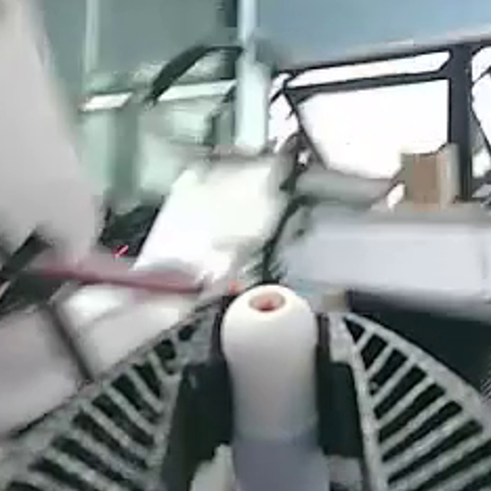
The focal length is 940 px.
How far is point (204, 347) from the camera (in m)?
0.122
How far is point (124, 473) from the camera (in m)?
0.096
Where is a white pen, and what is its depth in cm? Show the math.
Pixel: (273, 473)
Edges: (235, 490), (327, 481)
Apparent size = √((327 - 235)² + (490 - 481)²) = 92 px
Real size ≈ 1.3 cm
Distance from the camera = focal length × real size / apparent size = 940 × 1.3 / 92 = 13.3 cm
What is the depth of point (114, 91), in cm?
334.8
